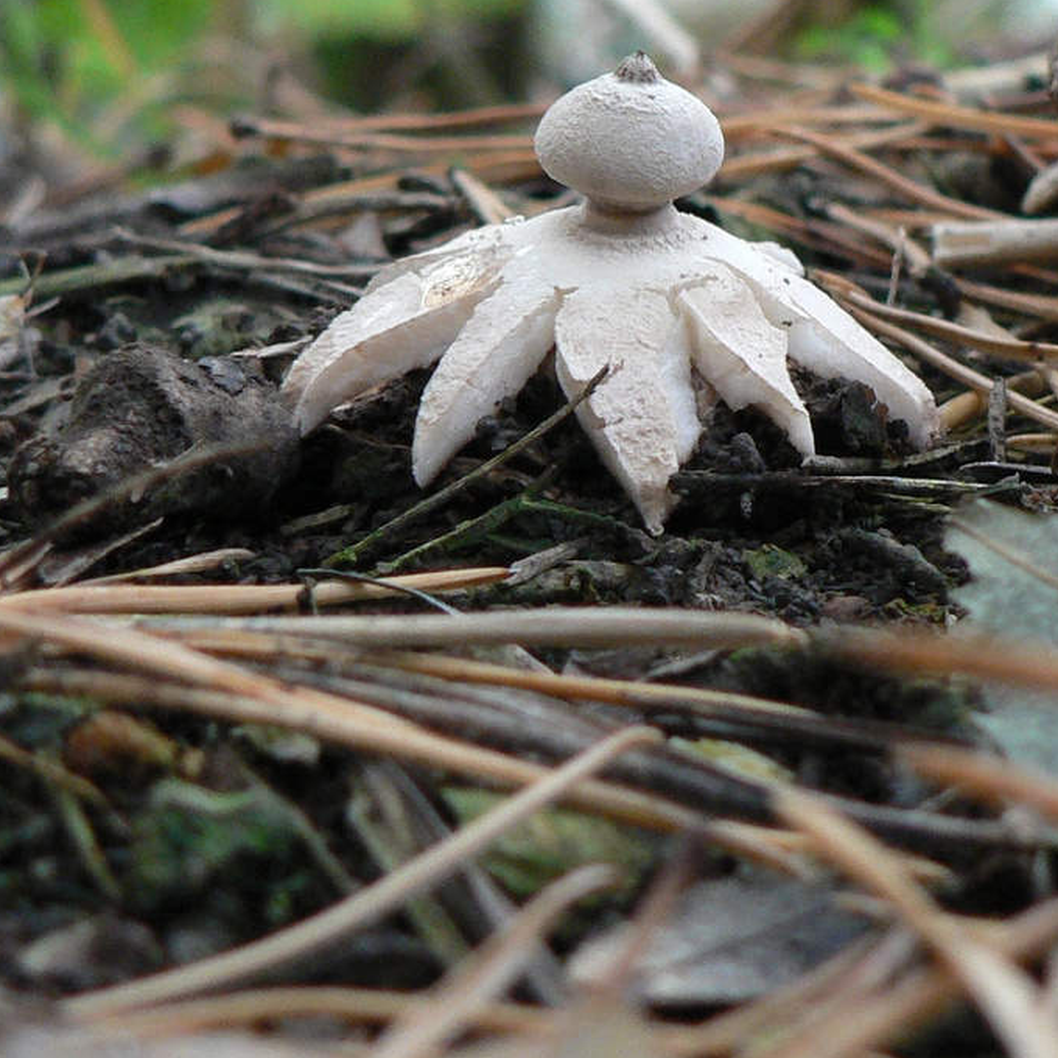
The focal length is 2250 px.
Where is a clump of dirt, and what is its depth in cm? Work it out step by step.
Pixel: (153, 436)
Edge pixels: (13, 479), (293, 413)
Span in the image = sqrt((293 - 13)^2 + (479 - 413)^2) = 288 px
Physical span: about 2.0 cm
Depth = focal length * physical span / span in the image = 2250 * 2.0 / 288 = 15.6 cm
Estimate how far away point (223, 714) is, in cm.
12.7
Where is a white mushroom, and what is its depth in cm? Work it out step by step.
Pixel: (607, 305)
Edge pixels: (299, 357), (851, 318)
Span in the image = sqrt((851 - 299)^2 + (357 - 318)^2) = 553 px
Physical span: about 4.0 cm
Depth = focal length * physical span / span in the image = 2250 * 4.0 / 553 = 16.3 cm
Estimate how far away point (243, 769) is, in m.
0.128
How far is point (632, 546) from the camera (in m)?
0.156
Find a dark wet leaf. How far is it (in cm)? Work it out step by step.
Pixel: (732, 942)
Edge pixels: (573, 974), (872, 918)
Span in the image = sqrt((872 - 573)^2 + (974 - 918)^2) = 304 px
Physical span: about 1.6 cm
Depth = focal length * physical span / span in the image = 2250 * 1.6 / 304 = 11.8 cm
